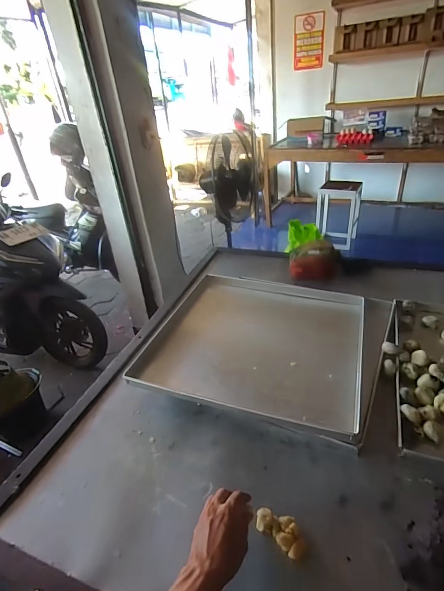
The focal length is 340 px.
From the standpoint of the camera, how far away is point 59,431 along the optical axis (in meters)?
0.73

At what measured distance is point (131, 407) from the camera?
76.0 centimetres

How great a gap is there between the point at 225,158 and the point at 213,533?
1.46m

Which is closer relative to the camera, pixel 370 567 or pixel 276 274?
pixel 370 567

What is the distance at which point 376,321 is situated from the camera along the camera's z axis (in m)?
0.89

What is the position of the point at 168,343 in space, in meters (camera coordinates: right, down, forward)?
(-0.139, 0.126, 0.893)

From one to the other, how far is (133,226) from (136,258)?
0.615 ft

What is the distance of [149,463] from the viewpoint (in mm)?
655

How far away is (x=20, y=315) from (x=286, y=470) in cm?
173.4

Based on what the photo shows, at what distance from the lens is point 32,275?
177.0cm

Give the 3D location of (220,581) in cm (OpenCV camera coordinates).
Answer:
(-0.2, 36.4, 43.4)

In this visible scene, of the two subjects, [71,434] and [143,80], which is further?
[143,80]

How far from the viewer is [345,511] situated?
552mm

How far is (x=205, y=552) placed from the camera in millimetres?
445

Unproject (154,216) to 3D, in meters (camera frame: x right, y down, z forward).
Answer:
(-0.347, -0.401, 1.739)

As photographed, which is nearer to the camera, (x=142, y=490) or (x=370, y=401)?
(x=142, y=490)

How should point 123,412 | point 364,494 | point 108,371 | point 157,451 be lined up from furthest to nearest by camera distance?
point 108,371 > point 123,412 > point 157,451 > point 364,494

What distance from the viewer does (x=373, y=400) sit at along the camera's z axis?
71.8 cm

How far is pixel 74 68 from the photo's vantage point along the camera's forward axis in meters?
1.38

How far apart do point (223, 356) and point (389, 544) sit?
470 mm

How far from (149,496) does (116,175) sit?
1363 mm

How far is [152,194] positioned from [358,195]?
1.71 meters

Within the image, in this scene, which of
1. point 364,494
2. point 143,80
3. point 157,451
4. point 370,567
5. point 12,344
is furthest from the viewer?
point 12,344
